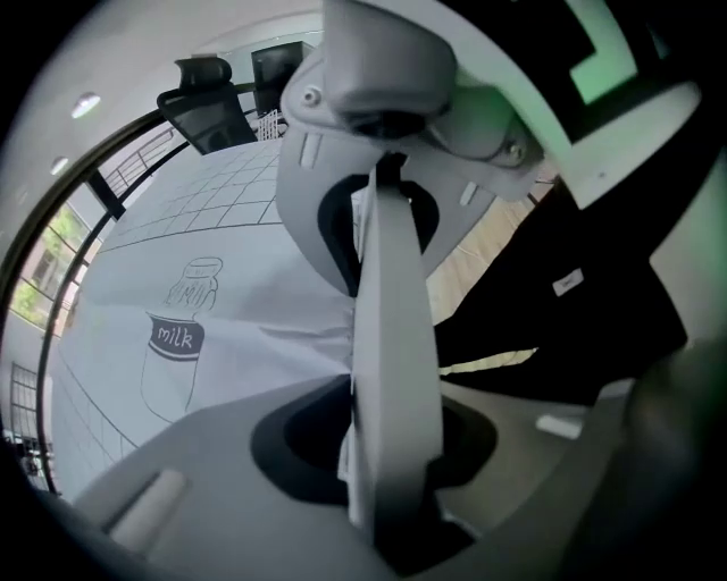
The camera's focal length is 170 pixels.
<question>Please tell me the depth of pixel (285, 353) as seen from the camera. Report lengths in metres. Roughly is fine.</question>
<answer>Pixel (285, 353) sits about 0.11 m away.</answer>
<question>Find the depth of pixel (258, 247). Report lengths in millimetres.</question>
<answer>It's about 163 mm away.</answer>
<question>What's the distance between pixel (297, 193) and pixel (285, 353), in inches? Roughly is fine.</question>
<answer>It comes to 4 in.</answer>
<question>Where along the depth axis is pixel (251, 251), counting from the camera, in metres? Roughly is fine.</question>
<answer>Around 0.16 m.</answer>
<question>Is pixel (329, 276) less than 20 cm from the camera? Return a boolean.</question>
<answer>True</answer>
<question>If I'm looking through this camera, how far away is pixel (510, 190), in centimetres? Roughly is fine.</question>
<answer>Pixel (510, 190) sits about 5 cm away.</answer>
